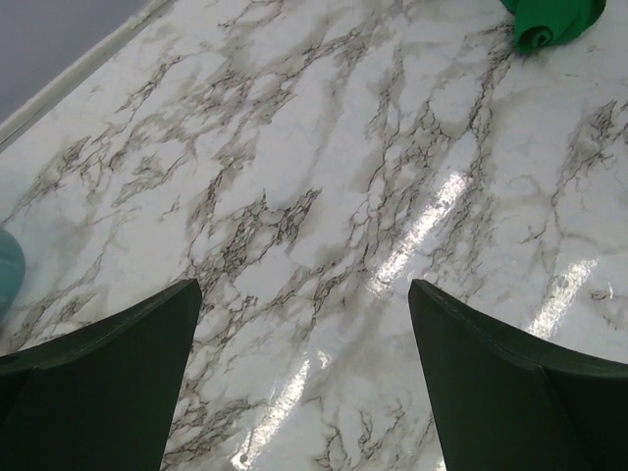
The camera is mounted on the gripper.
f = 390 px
| farthest of the spot at (89,49) and the spot at (86,227) | the spot at (89,49) |
| the spot at (330,94) depth from viewpoint | 42.0 centimeters |
| Distance (the spot at (177,272), the spot at (598,49)) | 49.3 centimeters |
| 3D distance between the spot at (89,49) and the spot at (86,227) | 25.2 centimeters |
| the spot at (177,272) distance from viewpoint | 37.3 centimeters |
